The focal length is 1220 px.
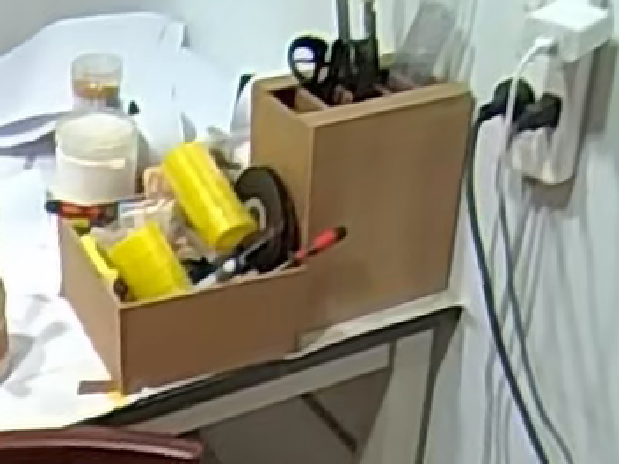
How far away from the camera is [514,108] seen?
102.1 centimetres

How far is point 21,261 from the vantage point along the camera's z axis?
1.24 m

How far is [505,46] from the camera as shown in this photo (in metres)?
1.17

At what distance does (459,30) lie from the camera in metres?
1.15

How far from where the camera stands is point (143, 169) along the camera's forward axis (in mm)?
1241

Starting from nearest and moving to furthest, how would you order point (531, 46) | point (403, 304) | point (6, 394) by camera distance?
point (531, 46) → point (6, 394) → point (403, 304)

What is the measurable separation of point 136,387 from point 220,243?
158 mm

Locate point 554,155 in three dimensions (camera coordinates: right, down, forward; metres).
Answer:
(0.210, -0.066, 1.055)

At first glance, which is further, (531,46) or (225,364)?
(225,364)

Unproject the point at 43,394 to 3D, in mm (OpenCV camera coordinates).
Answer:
(-244, 149, 1104)

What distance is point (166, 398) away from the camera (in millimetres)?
1115

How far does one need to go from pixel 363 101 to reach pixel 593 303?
279 millimetres

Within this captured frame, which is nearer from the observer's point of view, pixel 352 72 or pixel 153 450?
pixel 153 450

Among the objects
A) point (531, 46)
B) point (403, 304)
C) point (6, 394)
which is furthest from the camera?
point (403, 304)

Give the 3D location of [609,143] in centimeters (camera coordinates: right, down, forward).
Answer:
(25.2, -7.5, 104.0)

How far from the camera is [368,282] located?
119.4cm

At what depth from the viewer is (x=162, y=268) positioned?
111.3 centimetres

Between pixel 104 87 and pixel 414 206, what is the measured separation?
35.8cm

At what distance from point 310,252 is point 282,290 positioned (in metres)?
0.05

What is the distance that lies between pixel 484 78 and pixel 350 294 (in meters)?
0.24

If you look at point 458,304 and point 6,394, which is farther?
point 458,304

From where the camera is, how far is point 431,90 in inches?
44.93

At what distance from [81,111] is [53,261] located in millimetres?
176
